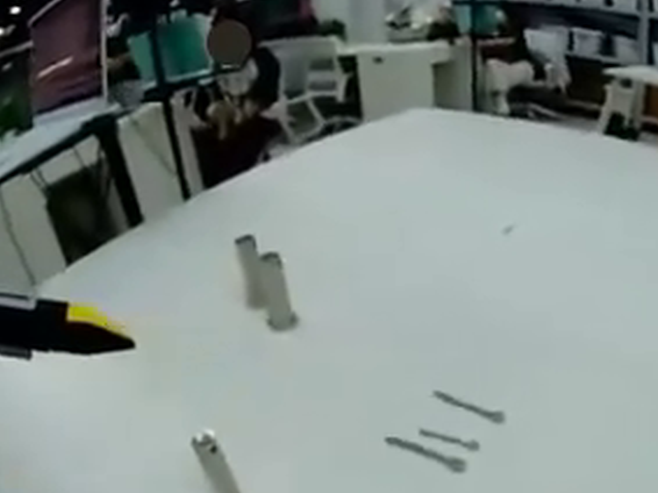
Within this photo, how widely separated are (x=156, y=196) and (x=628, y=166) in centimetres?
196.6

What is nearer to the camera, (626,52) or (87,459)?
(87,459)

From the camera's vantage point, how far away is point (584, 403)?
28.6 centimetres

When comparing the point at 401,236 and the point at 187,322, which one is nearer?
the point at 187,322

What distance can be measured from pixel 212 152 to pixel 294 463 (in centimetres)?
243.2

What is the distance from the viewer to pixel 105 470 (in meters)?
0.29

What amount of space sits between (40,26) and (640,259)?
3.536ft

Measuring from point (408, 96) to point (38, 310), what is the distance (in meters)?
3.55

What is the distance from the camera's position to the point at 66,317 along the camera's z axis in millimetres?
263

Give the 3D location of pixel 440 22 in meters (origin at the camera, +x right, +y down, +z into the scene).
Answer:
(0.944, -2.101, 4.094)

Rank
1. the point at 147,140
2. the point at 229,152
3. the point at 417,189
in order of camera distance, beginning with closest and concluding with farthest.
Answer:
the point at 417,189 < the point at 147,140 < the point at 229,152

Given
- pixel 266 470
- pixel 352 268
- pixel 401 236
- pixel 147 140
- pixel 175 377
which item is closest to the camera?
pixel 266 470

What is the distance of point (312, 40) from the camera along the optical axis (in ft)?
10.49

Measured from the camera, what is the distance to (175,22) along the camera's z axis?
6.132 feet

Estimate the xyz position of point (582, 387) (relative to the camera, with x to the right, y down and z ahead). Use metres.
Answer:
(0.177, 0.091, 0.300)

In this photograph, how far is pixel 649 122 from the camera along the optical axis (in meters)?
3.85

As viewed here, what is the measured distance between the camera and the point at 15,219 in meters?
1.92

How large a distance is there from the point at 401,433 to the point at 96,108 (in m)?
0.68

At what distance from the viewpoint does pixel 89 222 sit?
6.696 feet

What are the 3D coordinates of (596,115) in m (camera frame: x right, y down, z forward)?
(2.453, -1.393, 4.098)

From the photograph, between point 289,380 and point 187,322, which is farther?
point 187,322

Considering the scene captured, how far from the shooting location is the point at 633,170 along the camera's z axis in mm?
717

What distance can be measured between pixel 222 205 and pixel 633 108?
14.750ft
